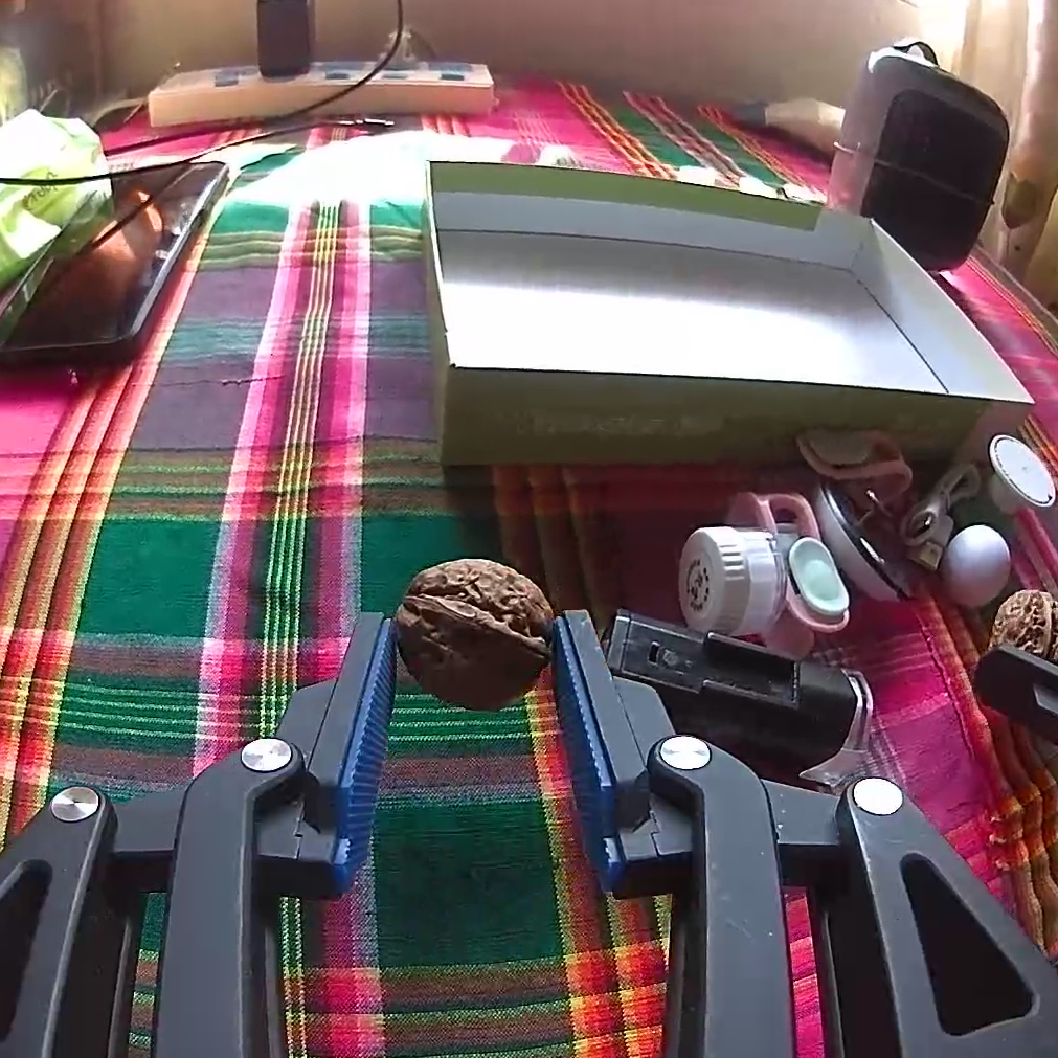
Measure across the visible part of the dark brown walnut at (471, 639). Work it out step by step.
Real size ≈ 2.9 cm
Opposite edges: (468, 710), (476, 558)
Size in pixels = √((476 - 468)² + (710 - 558)²) = 152 px
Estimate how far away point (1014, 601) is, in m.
0.133
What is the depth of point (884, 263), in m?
0.276
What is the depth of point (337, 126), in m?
0.381
